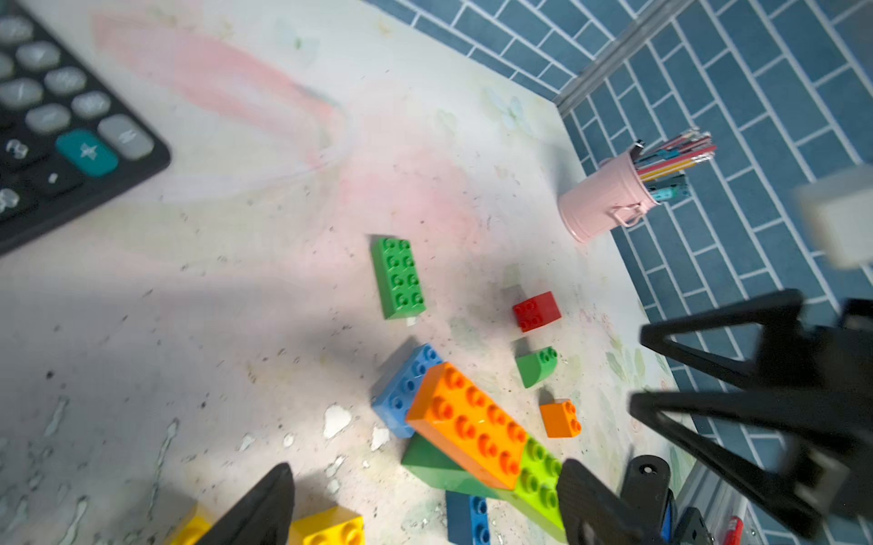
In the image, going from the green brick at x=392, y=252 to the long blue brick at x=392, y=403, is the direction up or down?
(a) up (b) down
b
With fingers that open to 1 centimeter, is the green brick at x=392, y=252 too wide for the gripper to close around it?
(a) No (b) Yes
b
